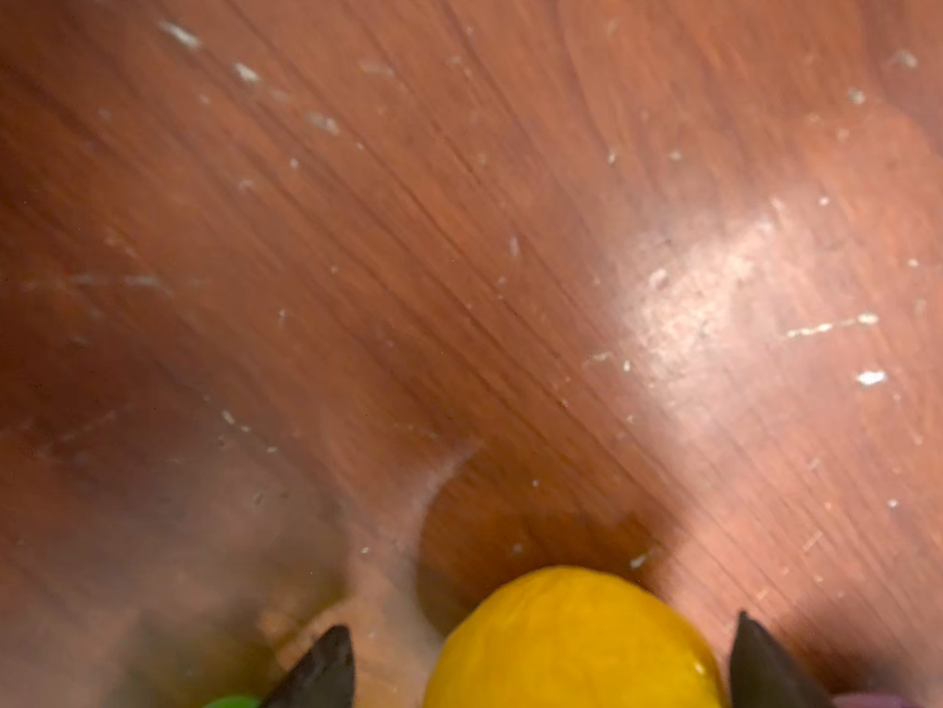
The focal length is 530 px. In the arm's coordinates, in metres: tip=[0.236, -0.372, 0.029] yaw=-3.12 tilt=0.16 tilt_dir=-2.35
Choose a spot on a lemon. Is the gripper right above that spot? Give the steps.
Lemon: at (577, 702)
Where the gripper would land: (542, 644)
Error right in the image ≈ 0.003 m
Error up in the image ≈ 0.006 m, after correcting for the viewing angle (in raw pixels, the point is below the landing spot)
Image right, in the arm's axes = (cos(yaw), sin(yaw)) = (cos(-3.12), sin(-3.12)) = (-1.000, -0.022)
Image up, in the arm's axes = (-sin(yaw), cos(yaw)) = (0.022, -1.000)
Move = error right × image right + error up × image up = 0.003 × (-1.000, -0.022) + 0.006 × (0.022, -1.000) = (-0.003, -0.006) m
Target = tip + move = (0.236, -0.372) + (-0.003, -0.006) = (0.233, -0.378) m
Distance to move = √((-0.003)² + (-0.006)²) = 0.007 m
Lined up (within 0.02 m)? 0.007 < 0.02, so yes
